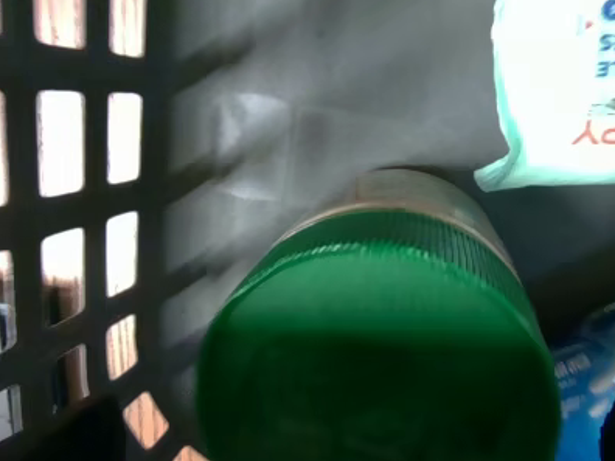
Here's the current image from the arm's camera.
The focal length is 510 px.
Q1. How far is the spot at pixel (302, 123) from me, looking through this camera, in inches? Use a full sentence.
A1. As far as I can tell, the spot at pixel (302, 123) is 6.4 inches from the camera.

Q2. How far back from the lens is the spot at pixel (564, 13), in inches? Use a full sentence.
A2. The spot at pixel (564, 13) is at a depth of 4.5 inches.

Q3. Of the two, the spot at pixel (465, 446) and the spot at pixel (578, 264), which one is farther back? Use a full sentence.
A3. Of the pair the spot at pixel (465, 446) and the spot at pixel (578, 264), the one farther out is the spot at pixel (578, 264).

Q4. Could you estimate how far the spot at pixel (326, 236) is from the camera, in inches? Use a full sentence.
A4. The depth of the spot at pixel (326, 236) is 3.5 inches.

Q5. How far is the spot at pixel (326, 236) located from the spot at pixel (302, 123), in inches? Use a full sentence.
A5. The vector from the spot at pixel (326, 236) to the spot at pixel (302, 123) has a length of 3.3 inches.

Q6. What's the depth to the spot at pixel (156, 163), in inches? Use a full sentence.
A6. The spot at pixel (156, 163) appears at a camera distance of 6.5 inches.

Q7. How far away from the viewer does the spot at pixel (117, 305) sit, in inches? Use a full sentence.
A7. The spot at pixel (117, 305) is at a depth of 6.4 inches.

